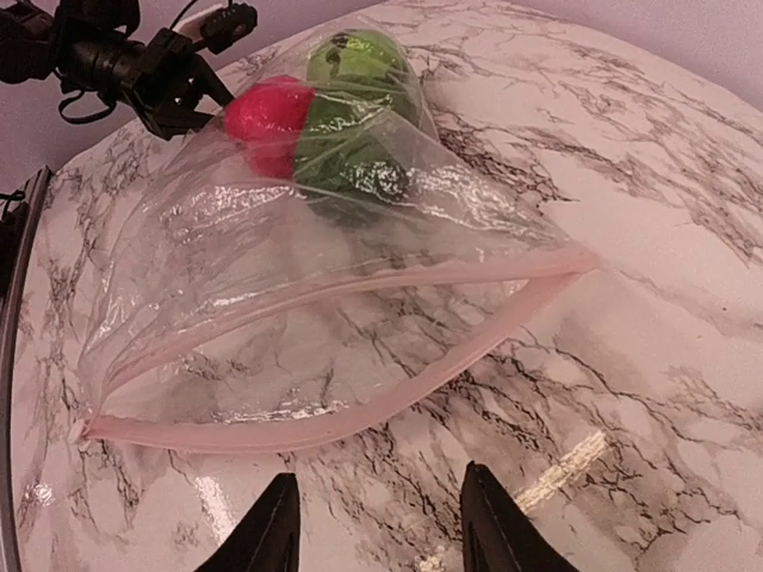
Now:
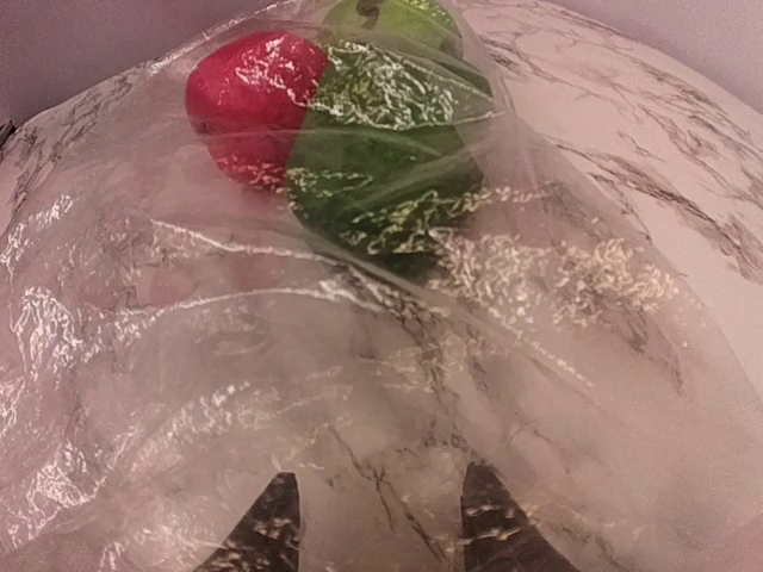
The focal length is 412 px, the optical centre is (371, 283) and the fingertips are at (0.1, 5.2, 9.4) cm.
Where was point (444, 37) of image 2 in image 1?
[382, 69]
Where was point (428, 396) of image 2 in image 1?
[399, 290]
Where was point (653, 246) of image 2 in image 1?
[553, 184]
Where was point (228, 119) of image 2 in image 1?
[254, 137]
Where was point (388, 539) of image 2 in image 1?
[381, 369]
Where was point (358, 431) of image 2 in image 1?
[359, 314]
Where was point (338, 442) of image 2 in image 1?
[348, 321]
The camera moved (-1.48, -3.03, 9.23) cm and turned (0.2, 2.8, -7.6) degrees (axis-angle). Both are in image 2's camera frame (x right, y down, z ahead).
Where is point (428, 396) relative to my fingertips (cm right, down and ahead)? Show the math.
In image 1: (399, 290)
Lens distortion: small
With the camera's turn undone = (399, 290) rotated by (-0.2, -2.8, 7.6) degrees = (378, 294)
Shift in y = 294 - 396 = -102 px
Pixels from centre = 294 - 283 = 11 px
Depth = (focal length · move down - pixels from centre · move ahead) / shift = (412 · (-3.03) - 11 · 9.23) / (-102) = (-1248.36 - 101.53) / (-102) = -1349.89 / (-102) = 13.2 cm
Right of the camera = (x - centre x) · depth / focal length = (428 - 371) · 13.2 / 412 = 1.8 cm
Down from the camera = (y - centre y) · depth / focal length = (396 - 283) · 13.2 / 412 = 3.6 cm
From the fingertips = (right, down, depth) - fingertips = (1.8, 3.6, 13.2) - (0.1, 5.2, 9.4) = (1.7, -1.6, 3.8) cm
Would closing now pinch that exact spot? no
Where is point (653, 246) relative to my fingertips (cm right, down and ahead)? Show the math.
In image 1: (553, 184)
Lens distortion: too large to triangulate
Estimated depth ≈ 15.5 cm
Right of the camera ≈ 12.7 cm
Down from the camera ≈ -1.7 cm
From the fingertips = (right, down, depth) - fingertips = (12.7, -1.7, 15.5) - (0.1, 5.2, 9.4) = (12.6, -6.9, 6.1) cm
Would closing now pinch that exact spot? no
